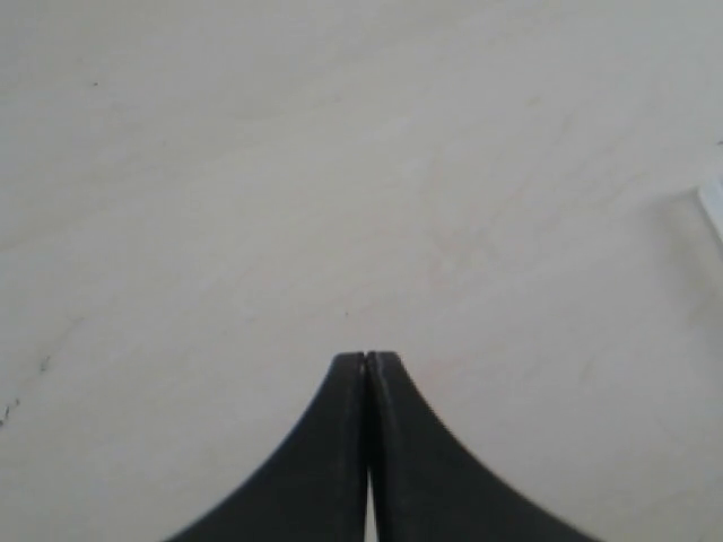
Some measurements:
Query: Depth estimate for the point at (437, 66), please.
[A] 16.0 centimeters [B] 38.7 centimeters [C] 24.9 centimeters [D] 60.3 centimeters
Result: C
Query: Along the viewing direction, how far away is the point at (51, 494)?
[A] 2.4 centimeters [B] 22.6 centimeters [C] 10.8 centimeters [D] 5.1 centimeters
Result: B
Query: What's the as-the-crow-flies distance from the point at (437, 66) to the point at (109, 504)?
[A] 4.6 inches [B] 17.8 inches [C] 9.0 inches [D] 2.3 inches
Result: C
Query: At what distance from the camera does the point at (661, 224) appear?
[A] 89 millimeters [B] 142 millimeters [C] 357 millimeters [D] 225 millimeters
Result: D
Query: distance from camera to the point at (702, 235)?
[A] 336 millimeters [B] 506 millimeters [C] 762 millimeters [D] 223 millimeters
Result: D
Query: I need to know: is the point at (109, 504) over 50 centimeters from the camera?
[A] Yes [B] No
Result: B
